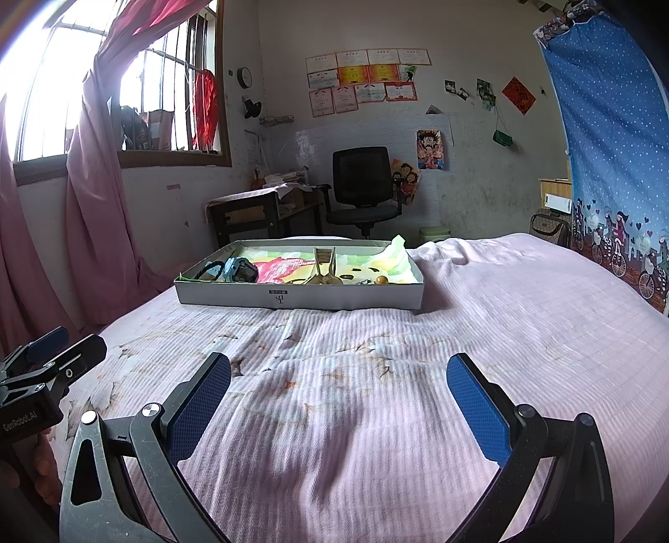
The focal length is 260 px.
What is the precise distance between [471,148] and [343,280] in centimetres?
225.7

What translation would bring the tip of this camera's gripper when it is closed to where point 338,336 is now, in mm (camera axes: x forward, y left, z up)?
(128, -1, -19)

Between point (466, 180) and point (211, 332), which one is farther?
point (466, 180)

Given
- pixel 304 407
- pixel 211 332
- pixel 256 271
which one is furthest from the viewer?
pixel 256 271

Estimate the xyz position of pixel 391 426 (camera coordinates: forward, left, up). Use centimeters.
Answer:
(14.1, -3.5, -9.1)

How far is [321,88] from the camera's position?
72.85 inches

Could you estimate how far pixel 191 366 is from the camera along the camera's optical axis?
18.9 centimetres

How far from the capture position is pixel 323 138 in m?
2.02

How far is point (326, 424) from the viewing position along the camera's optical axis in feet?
0.47

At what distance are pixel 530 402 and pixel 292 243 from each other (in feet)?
1.67

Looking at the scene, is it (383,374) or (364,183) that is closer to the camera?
(383,374)

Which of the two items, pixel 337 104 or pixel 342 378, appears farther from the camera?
pixel 337 104

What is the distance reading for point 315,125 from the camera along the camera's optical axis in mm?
1987

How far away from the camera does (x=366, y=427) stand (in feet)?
0.47

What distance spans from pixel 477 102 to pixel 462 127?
34.1cm

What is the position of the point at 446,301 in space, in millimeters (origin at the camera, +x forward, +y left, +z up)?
(337, -155, -27)

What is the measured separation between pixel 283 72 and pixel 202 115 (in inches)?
49.09

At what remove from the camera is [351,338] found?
0.827 feet

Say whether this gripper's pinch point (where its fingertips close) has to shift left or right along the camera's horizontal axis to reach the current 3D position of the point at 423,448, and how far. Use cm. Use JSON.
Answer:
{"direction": "right", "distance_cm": 4.9}

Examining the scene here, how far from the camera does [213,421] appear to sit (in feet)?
0.42

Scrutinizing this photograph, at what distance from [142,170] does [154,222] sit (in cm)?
22.5

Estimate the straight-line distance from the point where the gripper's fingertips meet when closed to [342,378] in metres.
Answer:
0.07

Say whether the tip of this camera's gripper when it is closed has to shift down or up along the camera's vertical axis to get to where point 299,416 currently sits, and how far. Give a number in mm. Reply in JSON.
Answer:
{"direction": "down", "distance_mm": 50}

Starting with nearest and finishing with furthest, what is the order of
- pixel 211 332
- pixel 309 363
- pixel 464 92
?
1. pixel 309 363
2. pixel 211 332
3. pixel 464 92

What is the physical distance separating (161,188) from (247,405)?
3.570 ft

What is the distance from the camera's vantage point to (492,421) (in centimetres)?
6.3

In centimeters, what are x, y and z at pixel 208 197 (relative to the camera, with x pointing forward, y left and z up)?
(120.0, 68.2, 45.3)
